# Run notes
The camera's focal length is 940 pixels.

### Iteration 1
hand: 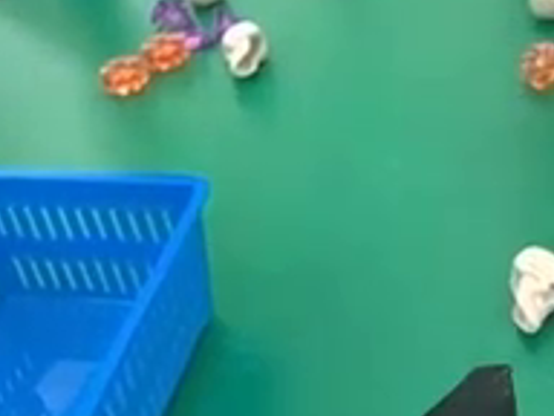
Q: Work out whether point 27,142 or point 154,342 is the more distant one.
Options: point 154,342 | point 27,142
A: point 27,142
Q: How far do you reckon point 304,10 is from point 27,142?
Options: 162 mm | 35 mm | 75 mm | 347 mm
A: 162 mm
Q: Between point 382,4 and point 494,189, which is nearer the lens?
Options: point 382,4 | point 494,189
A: point 494,189
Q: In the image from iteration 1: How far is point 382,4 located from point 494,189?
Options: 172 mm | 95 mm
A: 172 mm

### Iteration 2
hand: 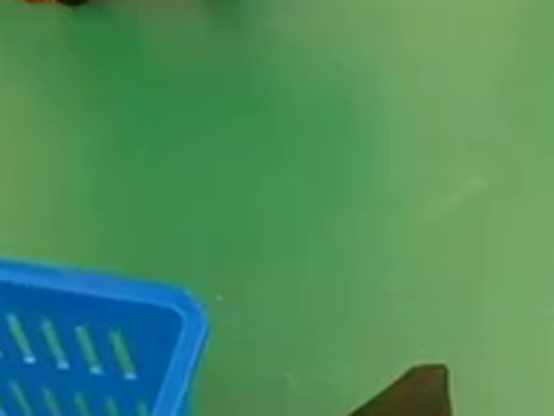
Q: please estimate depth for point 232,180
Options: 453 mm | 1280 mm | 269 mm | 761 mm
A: 269 mm
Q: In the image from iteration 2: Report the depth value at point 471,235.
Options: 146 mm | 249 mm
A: 249 mm

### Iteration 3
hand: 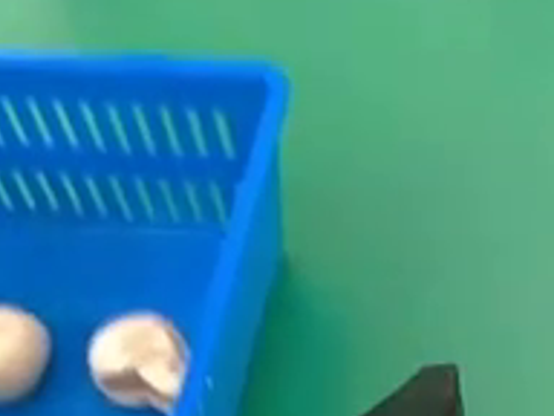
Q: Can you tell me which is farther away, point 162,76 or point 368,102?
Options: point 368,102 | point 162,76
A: point 368,102
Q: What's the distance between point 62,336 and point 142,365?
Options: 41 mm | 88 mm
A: 41 mm
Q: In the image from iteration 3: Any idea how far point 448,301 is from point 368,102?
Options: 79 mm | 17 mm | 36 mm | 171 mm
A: 79 mm
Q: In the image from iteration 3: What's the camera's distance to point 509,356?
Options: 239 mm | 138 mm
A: 239 mm

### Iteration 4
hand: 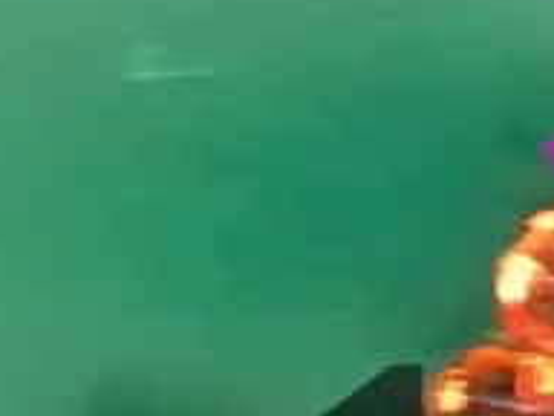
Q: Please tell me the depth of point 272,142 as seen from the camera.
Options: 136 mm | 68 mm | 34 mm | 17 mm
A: 136 mm
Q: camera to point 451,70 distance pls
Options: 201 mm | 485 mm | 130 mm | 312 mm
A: 130 mm
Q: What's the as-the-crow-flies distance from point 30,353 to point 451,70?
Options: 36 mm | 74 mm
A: 74 mm

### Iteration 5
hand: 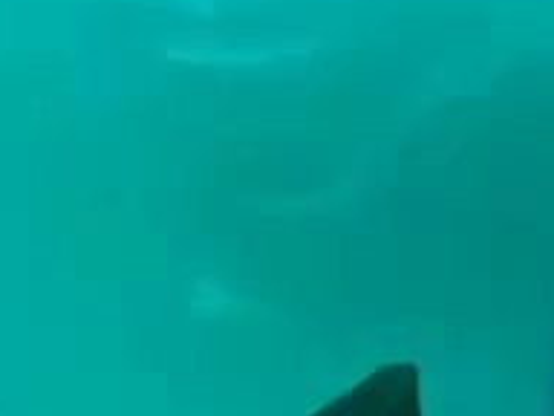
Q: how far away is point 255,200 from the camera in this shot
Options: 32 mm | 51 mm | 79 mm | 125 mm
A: 125 mm
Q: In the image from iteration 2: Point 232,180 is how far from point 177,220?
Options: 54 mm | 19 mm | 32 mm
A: 19 mm
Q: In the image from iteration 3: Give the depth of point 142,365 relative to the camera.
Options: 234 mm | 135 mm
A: 234 mm
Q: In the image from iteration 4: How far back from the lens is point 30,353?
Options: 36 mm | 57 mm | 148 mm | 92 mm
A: 148 mm
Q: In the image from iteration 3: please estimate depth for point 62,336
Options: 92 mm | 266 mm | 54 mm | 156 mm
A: 266 mm
